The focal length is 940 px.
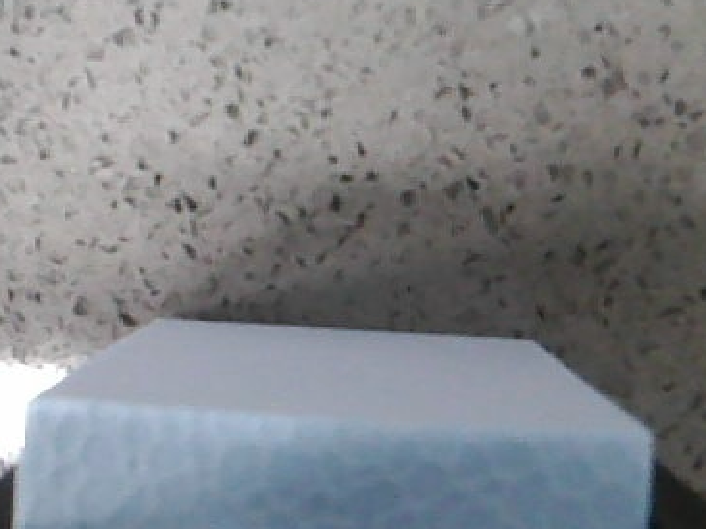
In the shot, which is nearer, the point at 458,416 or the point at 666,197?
the point at 458,416

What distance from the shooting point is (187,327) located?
0.471 feet

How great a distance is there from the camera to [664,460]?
0.492ft

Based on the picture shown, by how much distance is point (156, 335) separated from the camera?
0.134 m

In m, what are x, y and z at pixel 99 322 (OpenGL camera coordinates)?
(-0.041, -0.009, -0.153)

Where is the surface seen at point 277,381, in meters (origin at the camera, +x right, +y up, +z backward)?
(-0.008, -0.013, -0.105)

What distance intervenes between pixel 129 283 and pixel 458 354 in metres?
0.055

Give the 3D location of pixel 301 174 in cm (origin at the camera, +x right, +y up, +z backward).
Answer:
(-0.8, 1.4, -14.8)

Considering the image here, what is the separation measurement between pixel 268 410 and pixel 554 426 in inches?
1.07

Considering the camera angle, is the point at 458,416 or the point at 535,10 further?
the point at 535,10

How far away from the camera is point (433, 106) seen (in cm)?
14.6

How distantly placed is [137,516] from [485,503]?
33 millimetres

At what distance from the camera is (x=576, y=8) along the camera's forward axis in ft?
0.469

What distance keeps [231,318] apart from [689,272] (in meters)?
0.071

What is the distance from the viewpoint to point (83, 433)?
0.090m

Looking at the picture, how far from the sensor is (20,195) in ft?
0.496

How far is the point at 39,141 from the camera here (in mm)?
150

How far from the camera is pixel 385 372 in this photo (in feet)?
0.379

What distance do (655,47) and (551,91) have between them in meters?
0.016

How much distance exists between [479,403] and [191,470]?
30 mm

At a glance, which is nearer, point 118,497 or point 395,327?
point 118,497
